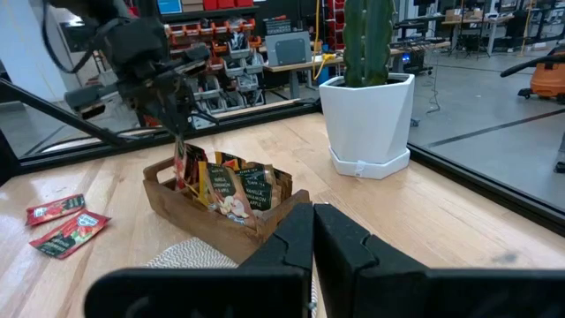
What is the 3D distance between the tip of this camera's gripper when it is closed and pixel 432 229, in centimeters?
28.2

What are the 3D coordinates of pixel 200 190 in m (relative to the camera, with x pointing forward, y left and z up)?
(0.328, 0.095, -0.033)

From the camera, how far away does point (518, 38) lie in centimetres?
436.1

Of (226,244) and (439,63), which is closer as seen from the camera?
(226,244)

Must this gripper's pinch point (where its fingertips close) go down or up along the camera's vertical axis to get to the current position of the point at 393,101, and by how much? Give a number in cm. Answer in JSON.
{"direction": "up", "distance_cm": 10.2}

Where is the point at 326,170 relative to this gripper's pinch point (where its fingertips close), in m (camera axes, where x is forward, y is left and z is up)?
(0.375, -0.061, 0.003)

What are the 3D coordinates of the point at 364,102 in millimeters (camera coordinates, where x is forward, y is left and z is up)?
(393, -110, 82)

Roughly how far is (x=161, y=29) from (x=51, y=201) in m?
0.372

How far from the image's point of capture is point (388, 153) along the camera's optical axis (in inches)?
17.01

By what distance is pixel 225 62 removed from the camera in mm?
2182

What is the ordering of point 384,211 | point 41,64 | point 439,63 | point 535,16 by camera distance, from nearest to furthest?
1. point 384,211
2. point 41,64
3. point 535,16
4. point 439,63

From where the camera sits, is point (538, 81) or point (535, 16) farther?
point (535, 16)

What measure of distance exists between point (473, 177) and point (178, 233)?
405 mm

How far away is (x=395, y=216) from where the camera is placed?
0.358 metres

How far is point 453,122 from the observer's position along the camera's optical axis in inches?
116.46

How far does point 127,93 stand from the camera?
0.344 metres

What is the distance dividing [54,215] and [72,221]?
0.167 ft

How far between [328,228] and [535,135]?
3274 mm

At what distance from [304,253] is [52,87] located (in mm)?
5017

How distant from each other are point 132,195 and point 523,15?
5.833 meters

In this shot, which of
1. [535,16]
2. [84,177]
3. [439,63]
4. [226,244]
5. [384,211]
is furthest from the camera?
[439,63]

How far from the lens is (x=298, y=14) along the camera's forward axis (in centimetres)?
365.8

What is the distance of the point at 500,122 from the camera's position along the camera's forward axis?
9.379 feet

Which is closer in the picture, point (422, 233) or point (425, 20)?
point (422, 233)

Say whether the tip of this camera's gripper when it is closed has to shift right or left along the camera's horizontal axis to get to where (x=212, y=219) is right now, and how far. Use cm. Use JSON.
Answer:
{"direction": "left", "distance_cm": 9.0}

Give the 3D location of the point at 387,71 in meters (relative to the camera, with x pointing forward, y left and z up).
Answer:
(0.418, -0.151, 0.133)

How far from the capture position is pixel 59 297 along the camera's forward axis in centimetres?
29.3
